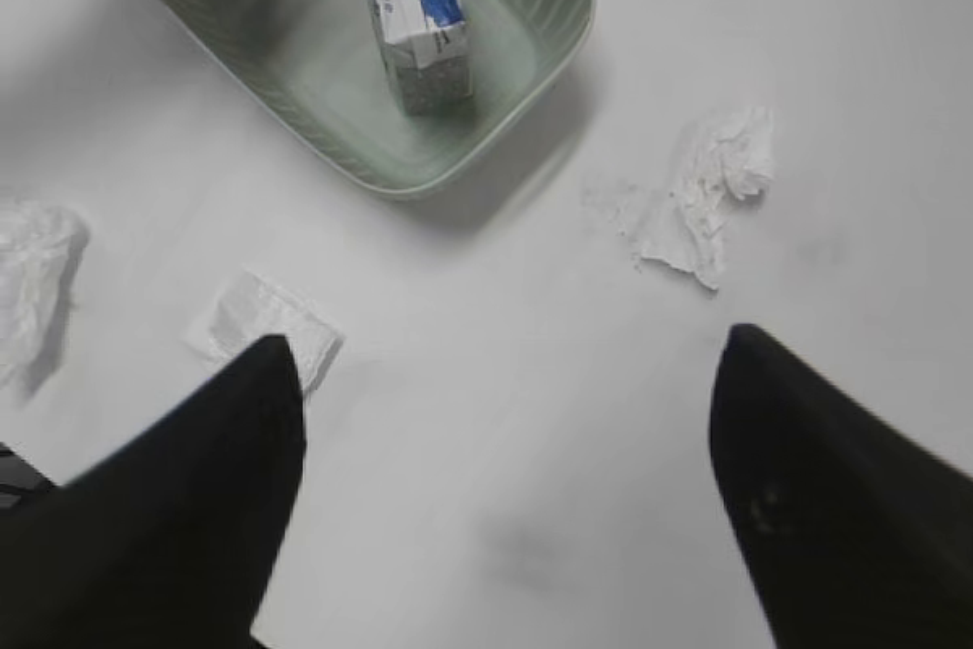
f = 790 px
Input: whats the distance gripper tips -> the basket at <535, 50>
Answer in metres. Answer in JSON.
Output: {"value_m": 0.338}
